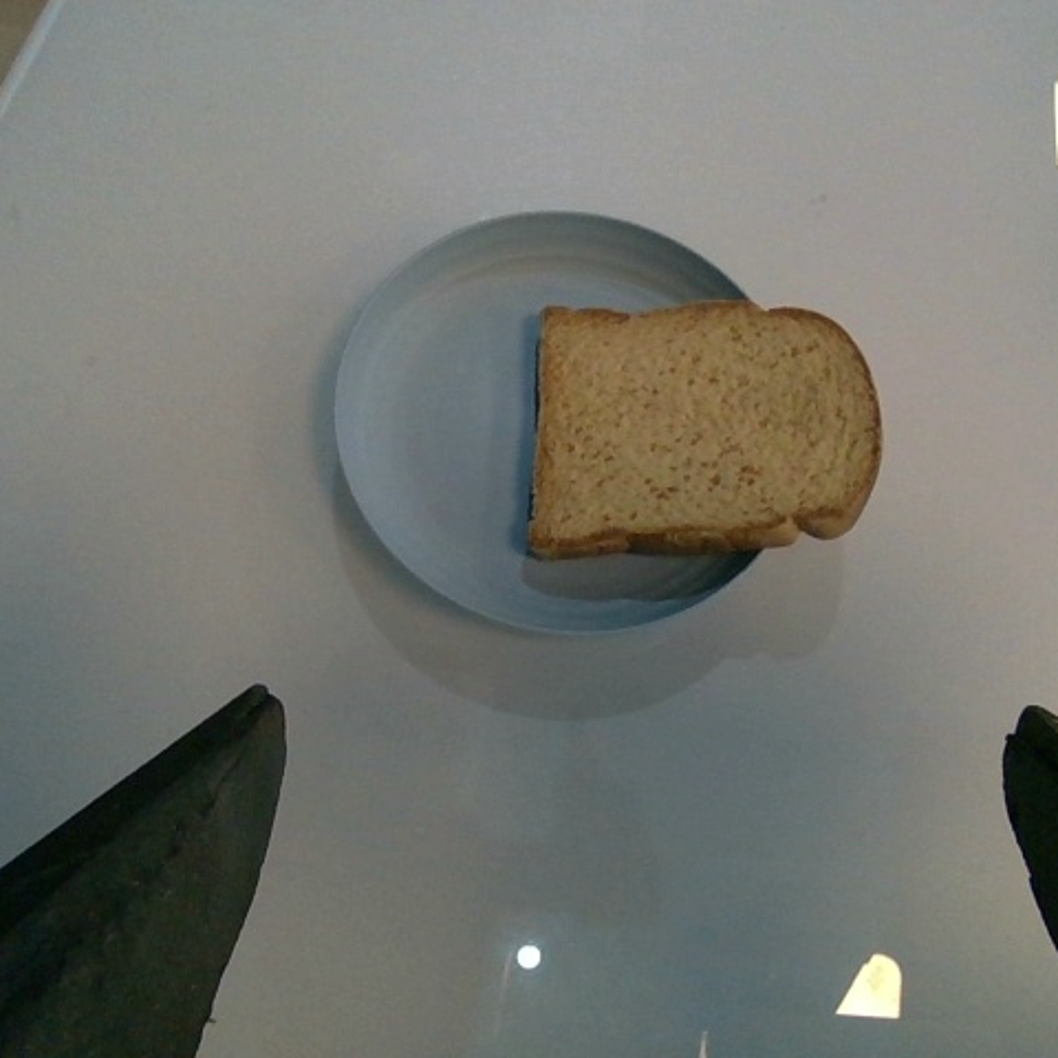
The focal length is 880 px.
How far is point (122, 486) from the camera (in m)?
0.365
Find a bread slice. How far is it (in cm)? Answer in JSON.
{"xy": [706, 424], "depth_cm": 36.1}
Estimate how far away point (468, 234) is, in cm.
39.7
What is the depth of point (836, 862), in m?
0.337
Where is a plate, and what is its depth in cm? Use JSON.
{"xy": [437, 375], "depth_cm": 39.1}
